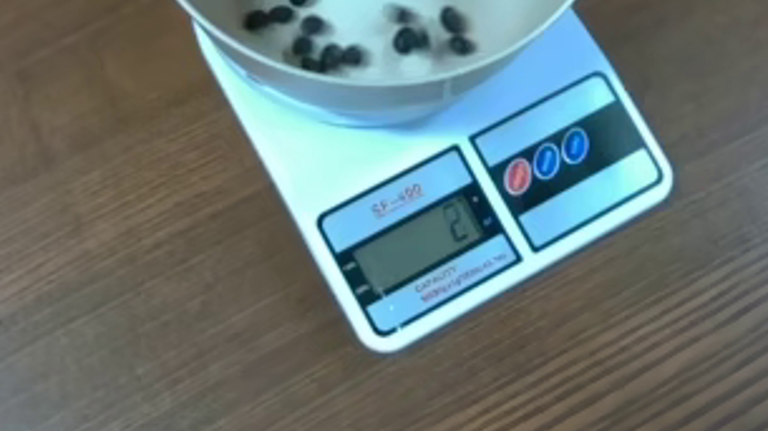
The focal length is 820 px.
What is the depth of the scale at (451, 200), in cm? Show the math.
Actual size ≈ 14.9 cm
Edge pixels: (285, 200), (588, 35)
Size in pixels = √((588 − 285)² + (200 − 35)²) = 345 px
Distance from the camera = focal length × actual size ÷ size in pixels = 820 × 14.9 ÷ 345 = 35.4 cm
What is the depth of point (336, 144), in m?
0.34
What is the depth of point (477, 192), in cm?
33.6
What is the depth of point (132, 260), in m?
0.34
